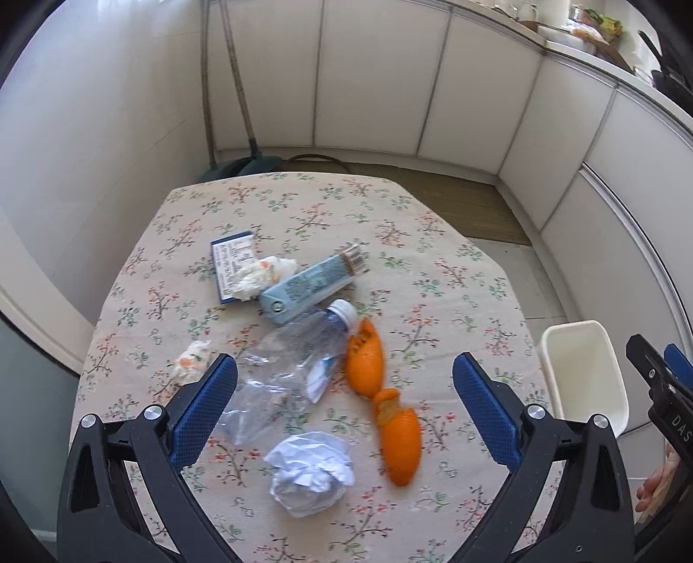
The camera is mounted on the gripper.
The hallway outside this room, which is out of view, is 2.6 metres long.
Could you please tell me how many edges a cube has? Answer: Twelve edges
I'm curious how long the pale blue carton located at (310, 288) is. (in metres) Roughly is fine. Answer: 0.12
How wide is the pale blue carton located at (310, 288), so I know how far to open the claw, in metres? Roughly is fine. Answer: 0.04
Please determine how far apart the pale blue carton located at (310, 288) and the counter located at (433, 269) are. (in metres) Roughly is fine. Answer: 0.19
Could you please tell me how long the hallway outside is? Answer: 2.6 metres
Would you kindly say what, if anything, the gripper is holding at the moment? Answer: The gripper is not holding anything.
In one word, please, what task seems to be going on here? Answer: Tidying
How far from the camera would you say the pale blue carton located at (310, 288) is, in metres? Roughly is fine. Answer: 0.27
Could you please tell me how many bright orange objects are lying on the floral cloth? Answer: Two orange objects
